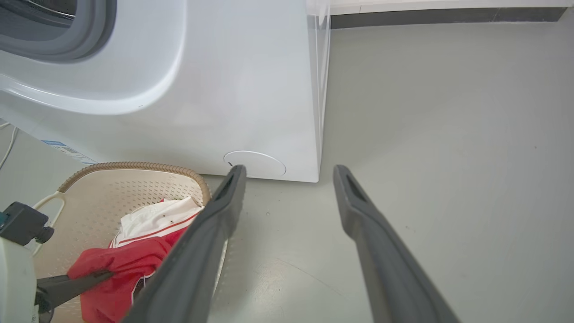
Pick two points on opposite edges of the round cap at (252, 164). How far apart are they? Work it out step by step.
Real span ≈ 11.4 cm
Edges: (223, 160), (286, 169)
Span in pixels = √((286 - 223)² + (169 - 160)²) = 64 px
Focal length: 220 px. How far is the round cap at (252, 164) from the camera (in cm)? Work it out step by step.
Distance = focal length × real span / span in pixels = 220 × 11.4 / 64 = 39.2 cm
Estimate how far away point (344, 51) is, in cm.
68.0
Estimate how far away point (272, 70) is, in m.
0.214
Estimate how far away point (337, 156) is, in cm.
49.7
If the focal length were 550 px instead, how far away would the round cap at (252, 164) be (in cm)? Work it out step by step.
Distance = focal length × real span / span in pixels = 550 × 11.4 / 64 = 98.0 cm
